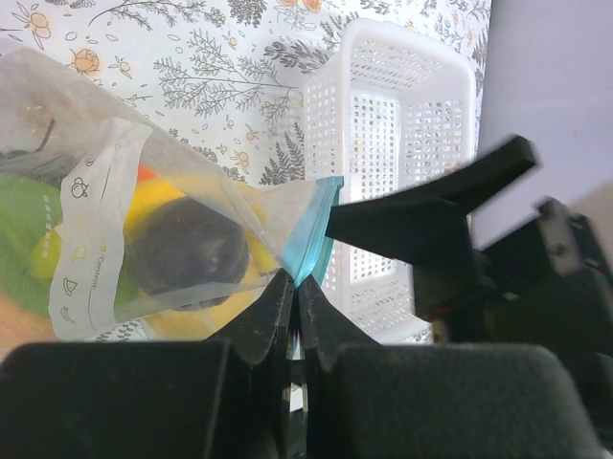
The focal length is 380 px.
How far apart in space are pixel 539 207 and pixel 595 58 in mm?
683

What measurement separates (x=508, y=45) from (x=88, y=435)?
93.6 cm

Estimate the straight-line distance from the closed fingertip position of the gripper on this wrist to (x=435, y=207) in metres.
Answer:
0.095

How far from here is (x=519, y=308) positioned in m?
0.162

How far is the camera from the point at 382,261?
579mm

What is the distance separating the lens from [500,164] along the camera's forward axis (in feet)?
0.602

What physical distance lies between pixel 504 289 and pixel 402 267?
42.2 centimetres

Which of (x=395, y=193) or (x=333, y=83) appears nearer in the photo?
(x=395, y=193)

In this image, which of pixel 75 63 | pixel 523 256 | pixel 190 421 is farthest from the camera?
pixel 75 63

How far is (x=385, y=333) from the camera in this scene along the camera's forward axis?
44.0 centimetres

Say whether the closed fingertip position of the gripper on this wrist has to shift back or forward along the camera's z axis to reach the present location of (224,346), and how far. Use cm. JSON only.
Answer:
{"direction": "back", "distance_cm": 11.5}

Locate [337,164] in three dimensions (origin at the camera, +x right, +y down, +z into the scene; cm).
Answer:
(3.8, -6.7, 36.9)

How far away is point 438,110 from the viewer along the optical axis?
53.4 cm

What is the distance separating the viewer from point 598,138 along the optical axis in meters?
0.648

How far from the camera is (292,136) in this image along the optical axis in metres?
0.448

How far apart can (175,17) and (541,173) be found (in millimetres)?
693

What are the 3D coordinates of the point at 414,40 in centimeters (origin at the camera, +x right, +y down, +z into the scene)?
(12.6, -21.1, 40.8)

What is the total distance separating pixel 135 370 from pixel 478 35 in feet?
2.817

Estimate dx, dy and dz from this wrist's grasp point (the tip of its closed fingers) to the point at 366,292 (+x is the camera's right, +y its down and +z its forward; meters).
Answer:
(0.097, 0.066, 0.383)

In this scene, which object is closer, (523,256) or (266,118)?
(523,256)

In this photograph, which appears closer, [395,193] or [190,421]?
[190,421]

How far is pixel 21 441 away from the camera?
0.028 m

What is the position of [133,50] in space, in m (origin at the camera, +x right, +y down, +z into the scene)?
(-0.145, -0.160, 0.325)

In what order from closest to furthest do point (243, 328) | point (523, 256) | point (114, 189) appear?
point (243, 328) → point (523, 256) → point (114, 189)

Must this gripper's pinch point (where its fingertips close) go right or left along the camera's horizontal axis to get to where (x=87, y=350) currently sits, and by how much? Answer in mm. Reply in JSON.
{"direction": "left", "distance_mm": 17}

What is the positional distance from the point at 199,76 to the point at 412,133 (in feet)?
1.089

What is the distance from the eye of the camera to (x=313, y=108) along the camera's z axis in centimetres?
42.3
